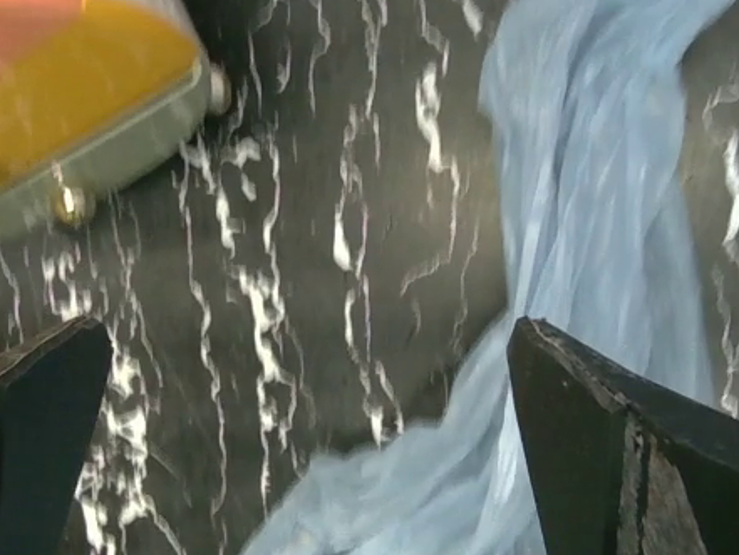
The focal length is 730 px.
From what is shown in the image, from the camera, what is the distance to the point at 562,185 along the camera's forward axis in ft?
0.979

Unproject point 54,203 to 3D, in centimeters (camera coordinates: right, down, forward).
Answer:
(-16.7, -3.9, 37.5)

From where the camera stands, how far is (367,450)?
15.98 inches

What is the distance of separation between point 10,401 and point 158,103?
244 mm

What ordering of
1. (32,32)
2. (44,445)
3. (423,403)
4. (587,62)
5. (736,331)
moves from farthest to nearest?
1. (423,403)
2. (736,331)
3. (587,62)
4. (32,32)
5. (44,445)

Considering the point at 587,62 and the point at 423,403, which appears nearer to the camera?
the point at 587,62

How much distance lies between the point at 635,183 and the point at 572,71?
0.052 m

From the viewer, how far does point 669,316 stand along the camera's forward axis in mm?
346

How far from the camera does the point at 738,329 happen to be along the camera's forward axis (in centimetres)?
35.4

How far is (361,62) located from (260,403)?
0.201 metres

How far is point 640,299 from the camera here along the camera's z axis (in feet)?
1.005

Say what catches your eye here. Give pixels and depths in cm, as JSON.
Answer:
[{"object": "trash bag", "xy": [602, 173], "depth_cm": 29.5}]

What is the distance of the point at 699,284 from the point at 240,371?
25.0cm

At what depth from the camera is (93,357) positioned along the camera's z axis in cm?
14.6

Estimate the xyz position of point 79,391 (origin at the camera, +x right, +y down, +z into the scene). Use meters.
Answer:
(-0.055, 0.021, 0.135)

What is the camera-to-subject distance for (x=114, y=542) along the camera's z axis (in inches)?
17.82

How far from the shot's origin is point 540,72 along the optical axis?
296 millimetres

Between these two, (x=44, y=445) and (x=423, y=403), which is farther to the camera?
(x=423, y=403)
